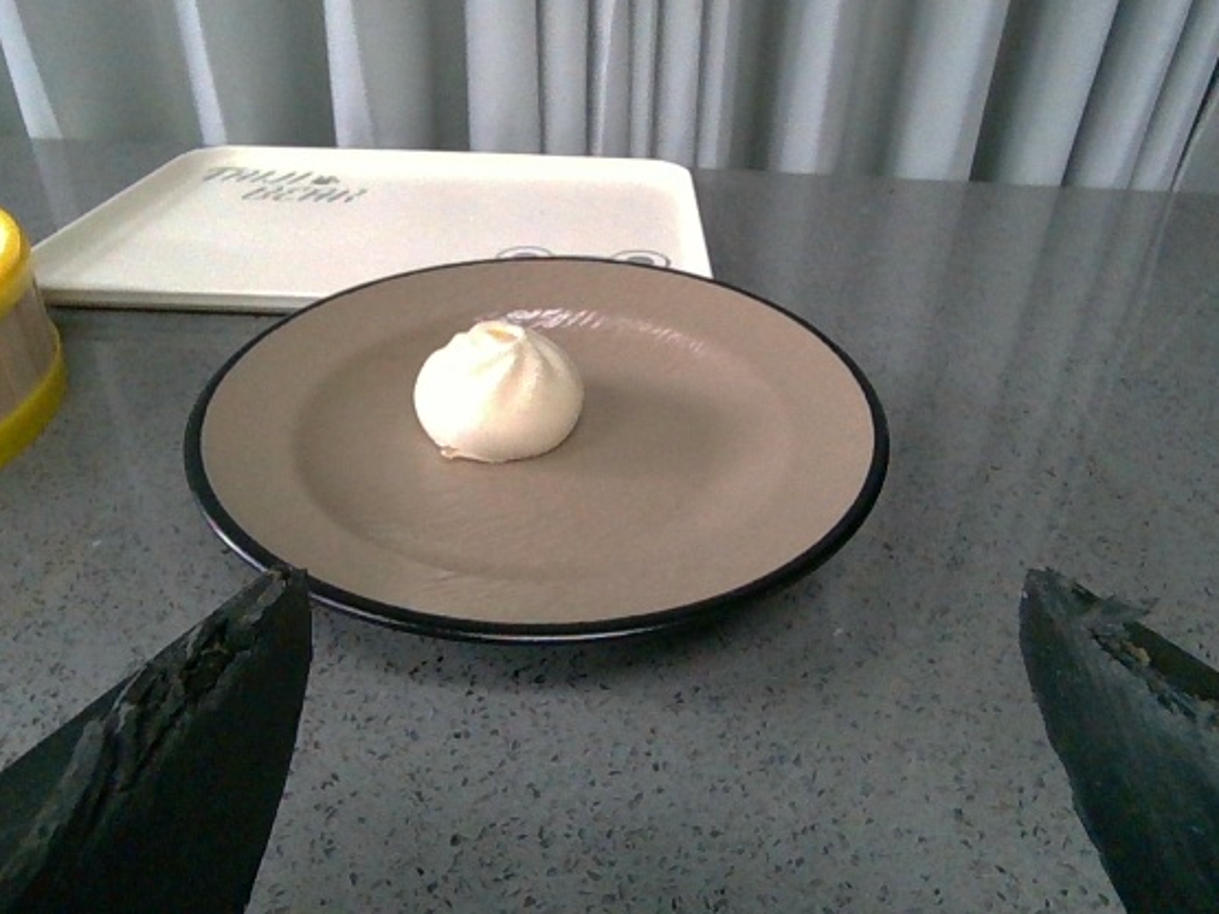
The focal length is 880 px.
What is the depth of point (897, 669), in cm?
25.3
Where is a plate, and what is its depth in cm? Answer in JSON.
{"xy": [719, 464], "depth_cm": 30.0}
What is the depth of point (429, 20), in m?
0.68
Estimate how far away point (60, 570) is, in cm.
28.6
